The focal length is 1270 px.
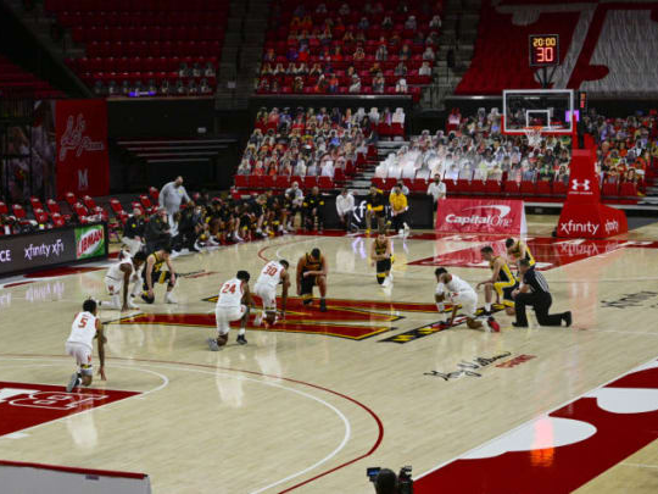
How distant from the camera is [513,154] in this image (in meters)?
39.9

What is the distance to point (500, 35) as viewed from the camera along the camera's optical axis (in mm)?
47153

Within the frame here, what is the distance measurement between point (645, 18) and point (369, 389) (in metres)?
31.7

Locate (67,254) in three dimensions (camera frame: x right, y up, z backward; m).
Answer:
(-6.00, -0.17, -29.30)

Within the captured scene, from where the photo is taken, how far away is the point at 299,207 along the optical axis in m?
36.1

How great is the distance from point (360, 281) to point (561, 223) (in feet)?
27.8

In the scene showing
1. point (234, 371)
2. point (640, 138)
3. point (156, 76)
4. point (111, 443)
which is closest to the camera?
point (111, 443)

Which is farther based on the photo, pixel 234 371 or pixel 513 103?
pixel 513 103

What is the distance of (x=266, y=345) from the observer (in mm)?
20239

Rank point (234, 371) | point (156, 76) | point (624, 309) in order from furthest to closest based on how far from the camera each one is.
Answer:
1. point (156, 76)
2. point (624, 309)
3. point (234, 371)

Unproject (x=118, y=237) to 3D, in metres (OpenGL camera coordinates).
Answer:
(-5.58, 0.26, -33.82)

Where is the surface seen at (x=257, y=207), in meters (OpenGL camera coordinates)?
(-1.93, 1.06, -34.38)

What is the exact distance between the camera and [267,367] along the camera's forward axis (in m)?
18.6

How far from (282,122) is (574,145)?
15.0 m

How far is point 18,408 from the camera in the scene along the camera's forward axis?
54.2ft

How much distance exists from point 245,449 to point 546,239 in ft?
64.8

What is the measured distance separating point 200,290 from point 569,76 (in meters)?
23.1

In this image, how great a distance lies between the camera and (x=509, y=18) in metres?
47.6

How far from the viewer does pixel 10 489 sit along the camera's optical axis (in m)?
10.8

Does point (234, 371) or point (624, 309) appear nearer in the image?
point (234, 371)

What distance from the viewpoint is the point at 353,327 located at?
2168cm

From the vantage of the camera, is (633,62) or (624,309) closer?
(624,309)

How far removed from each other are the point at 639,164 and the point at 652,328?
18.8 m
